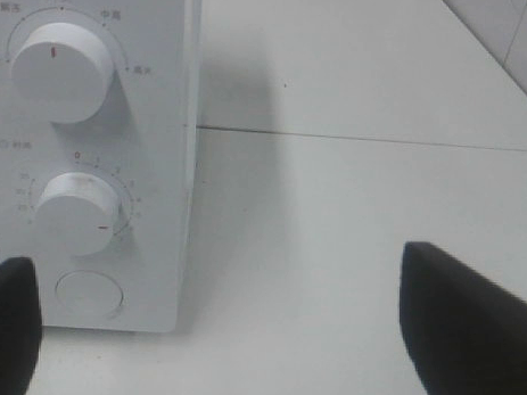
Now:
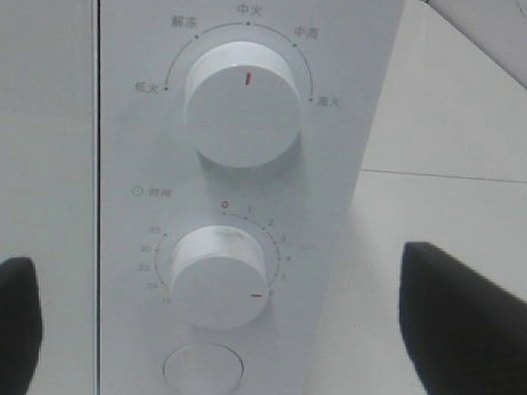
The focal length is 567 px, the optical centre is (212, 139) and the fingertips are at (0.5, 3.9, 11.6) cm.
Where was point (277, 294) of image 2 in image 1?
[136, 229]
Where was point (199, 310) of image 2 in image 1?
[59, 239]
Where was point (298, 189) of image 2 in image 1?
[134, 142]
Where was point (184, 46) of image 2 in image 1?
[15, 26]
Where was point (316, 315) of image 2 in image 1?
[174, 248]
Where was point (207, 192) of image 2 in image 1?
[60, 145]
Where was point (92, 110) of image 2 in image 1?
out of view
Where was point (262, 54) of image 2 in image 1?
[72, 32]
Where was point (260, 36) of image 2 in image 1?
[73, 18]
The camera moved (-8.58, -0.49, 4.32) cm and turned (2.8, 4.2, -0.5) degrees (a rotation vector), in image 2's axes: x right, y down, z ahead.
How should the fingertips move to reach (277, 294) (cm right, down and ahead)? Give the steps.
Same point in image 1: (136, 229)
Lens distortion: small
Without the rotation = (136, 229) rotated by (-2.8, -4.2, 0.5) degrees = (91, 258)
Parallax in x = 91 - 277 = -186 px
Pixels from centre = 91 - 212 = -121 px
Depth = (focal length * move right - pixels from centre * move ahead) / parallax = (567 * (-8.58) - (-121) * 4.32) / (-186) = (-4864.86 - (-522.72)) / (-186) = -4342.14 / (-186) = 23.3 cm
Right of the camera = (x - centre x) * depth / focal length = (277 - 212) * 23.3 / 567 = 2.7 cm
Down from the camera = (y - centre y) * depth / focal length = (294 - 139) * 23.3 / 567 = 6.4 cm
From the fingertips = (right, down, depth) - fingertips = (2.7, 6.4, 23.3) - (0.5, 3.9, 11.6) = (2.2, 2.5, 11.7) cm
Would closing now pinch that exact spot? no
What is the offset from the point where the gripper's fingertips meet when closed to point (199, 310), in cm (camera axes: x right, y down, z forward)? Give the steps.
Same point in image 1: (59, 239)
Lens distortion: small
Without the rotation = (59, 239) rotated by (-2.8, -4.2, 0.5) degrees = (11, 269)
Parallax in x = 11 - 199 = -188 px
Pixels from centre = 11 - 212 = -201 px
Depth = (focal length * move right - pixels from centre * move ahead) / parallax = (567 * (-8.58) - (-201) * 4.32) / (-188) = (-4864.86 - (-868.32)) / (-188) = -3996.54 / (-188) = 21.3 cm
Right of the camera = (x - centre x) * depth / focal length = (199 - 212) * 21.3 / 567 = -0.5 cm
Down from the camera = (y - centre y) * depth / focal length = (310 - 139) * 21.3 / 567 = 6.4 cm
From the fingertips = (right, down, depth) - fingertips = (-0.5, 6.4, 21.3) - (0.5, 3.9, 11.6) = (-1.0, 2.5, 9.7) cm
Would closing now pinch that exact spot? no
